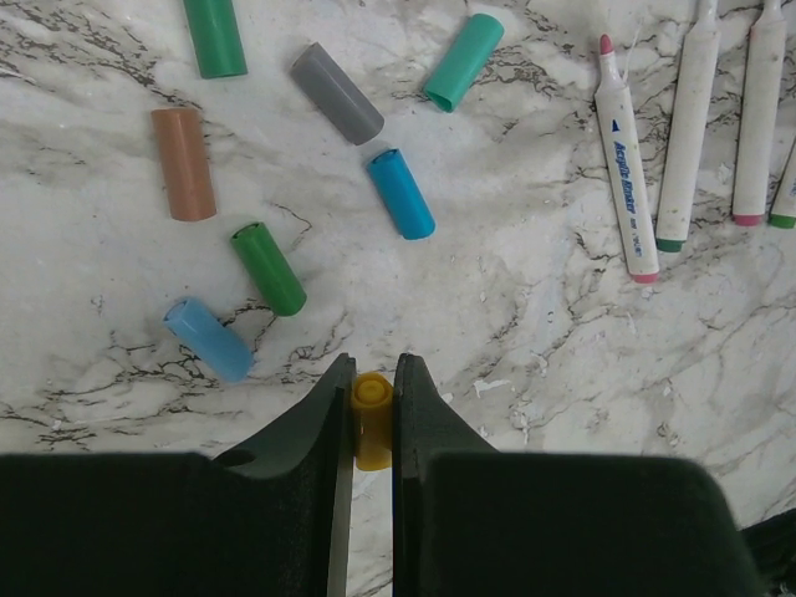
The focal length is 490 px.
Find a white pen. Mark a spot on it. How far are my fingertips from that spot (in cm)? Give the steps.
Where the fingertips would meet: at (378, 365), depth ≈ 14.9 cm
White pen: at (615, 106), depth ≈ 19.0 cm
Forward = object depth - fingertip depth = 19.0 - 14.9 = 4.1 cm
Right of the fingertips ≈ 9.0 cm
Down from the fingertips ≈ -9.6 cm
Total distance = √(forward² + right² + down²) = √(4.1² + 9.0² + (-9.6)²) = 13.8 cm
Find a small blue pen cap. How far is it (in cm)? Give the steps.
Position in the image: (217, 345)
Edge pixels: (173, 306), (247, 372)
Apparent span = √((247 - 173)² + (372 - 306)²) = 99 px
True span ≈ 3.2 cm
Distance = focal length × true span / apparent span = 490 × 3.2 / 99 = 15.8 cm
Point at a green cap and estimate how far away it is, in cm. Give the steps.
Position in the image: (280, 289)
Edge pixels: (244, 228), (295, 313)
Apparent span = √((295 - 244)² + (313 - 228)²) = 99 px
True span ≈ 3.2 cm
Distance = focal length × true span / apparent span = 490 × 3.2 / 99 = 15.8 cm
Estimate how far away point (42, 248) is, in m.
0.136
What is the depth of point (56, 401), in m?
0.151
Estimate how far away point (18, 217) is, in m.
0.132
